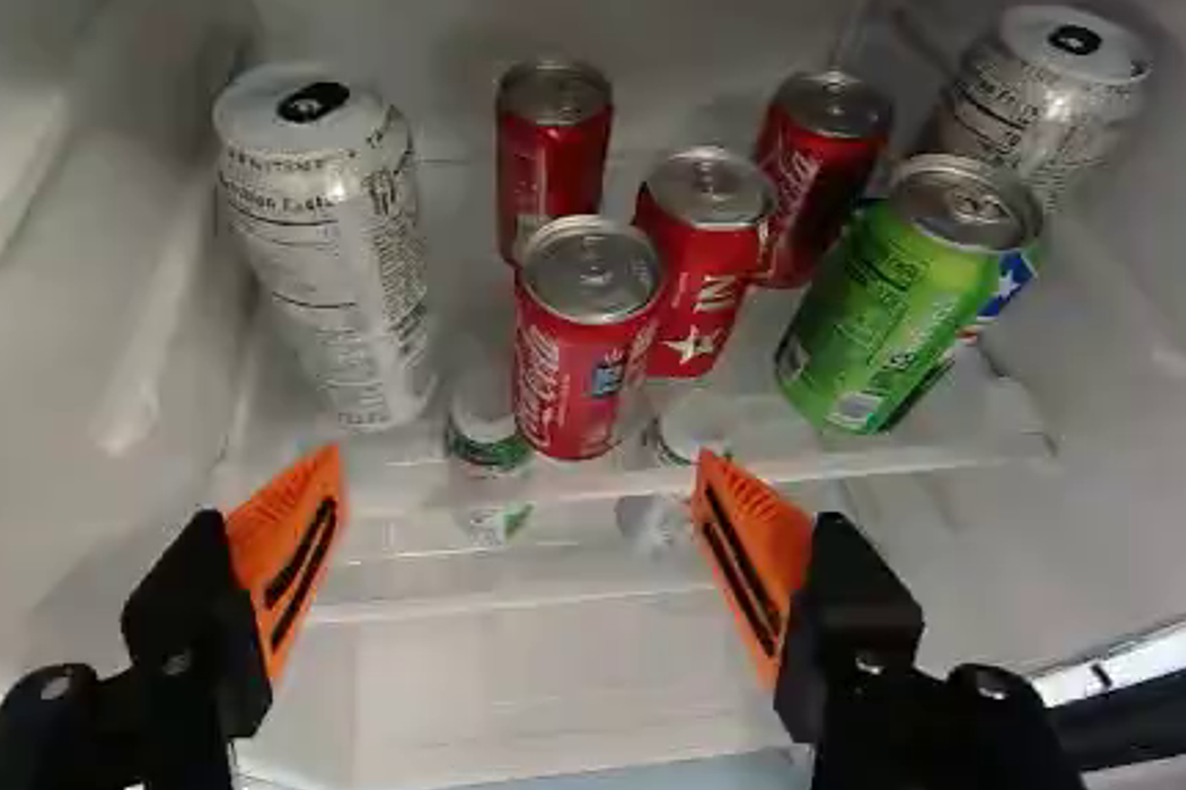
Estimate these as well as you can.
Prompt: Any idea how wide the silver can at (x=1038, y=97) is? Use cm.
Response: 6.1

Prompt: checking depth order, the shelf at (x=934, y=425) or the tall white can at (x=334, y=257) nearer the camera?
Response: tall white can

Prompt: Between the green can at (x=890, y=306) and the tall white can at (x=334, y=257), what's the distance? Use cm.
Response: 20.6

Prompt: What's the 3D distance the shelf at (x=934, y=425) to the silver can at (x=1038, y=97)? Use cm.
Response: 15.2

